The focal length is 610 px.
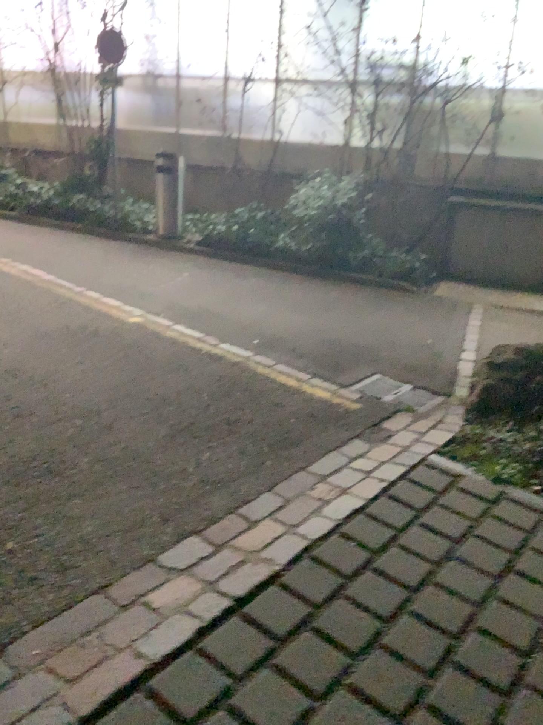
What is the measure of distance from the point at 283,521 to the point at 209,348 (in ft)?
6.74

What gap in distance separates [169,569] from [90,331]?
2745mm

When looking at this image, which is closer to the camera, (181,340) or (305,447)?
(305,447)

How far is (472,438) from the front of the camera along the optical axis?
3363 mm

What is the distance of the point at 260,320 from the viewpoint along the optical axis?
4918 mm

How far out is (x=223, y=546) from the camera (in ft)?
7.50

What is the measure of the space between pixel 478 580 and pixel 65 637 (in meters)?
1.43

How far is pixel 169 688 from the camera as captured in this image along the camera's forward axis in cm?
164

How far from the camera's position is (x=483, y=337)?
4938 millimetres

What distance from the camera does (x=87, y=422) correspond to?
3.13 metres

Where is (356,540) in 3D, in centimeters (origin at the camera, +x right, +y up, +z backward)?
(34, -73, -237)

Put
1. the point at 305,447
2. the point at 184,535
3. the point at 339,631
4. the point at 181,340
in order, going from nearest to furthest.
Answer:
the point at 339,631 → the point at 184,535 → the point at 305,447 → the point at 181,340

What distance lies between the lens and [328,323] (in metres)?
4.93

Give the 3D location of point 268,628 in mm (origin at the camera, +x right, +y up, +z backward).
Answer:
(-5, -852, -1885)

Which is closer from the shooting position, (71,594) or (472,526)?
(71,594)

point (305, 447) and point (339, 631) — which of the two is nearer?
point (339, 631)

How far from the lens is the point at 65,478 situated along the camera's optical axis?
8.66ft

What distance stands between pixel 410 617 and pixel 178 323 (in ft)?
10.7

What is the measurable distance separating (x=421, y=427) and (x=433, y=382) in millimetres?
800

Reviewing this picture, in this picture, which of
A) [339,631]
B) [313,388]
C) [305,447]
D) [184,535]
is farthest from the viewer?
[313,388]

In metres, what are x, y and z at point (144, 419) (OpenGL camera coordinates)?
(-0.67, -0.34, -3.23)

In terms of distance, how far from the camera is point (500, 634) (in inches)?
77.9

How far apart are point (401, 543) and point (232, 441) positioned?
1059 millimetres
